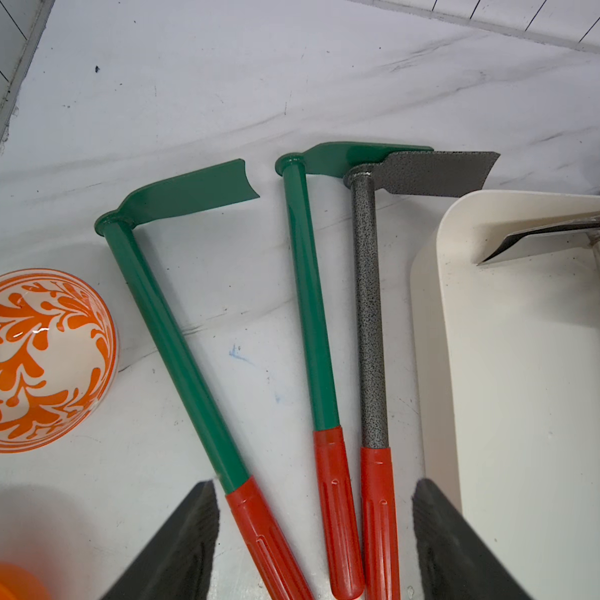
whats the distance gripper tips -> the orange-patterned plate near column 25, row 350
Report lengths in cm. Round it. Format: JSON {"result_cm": 27}
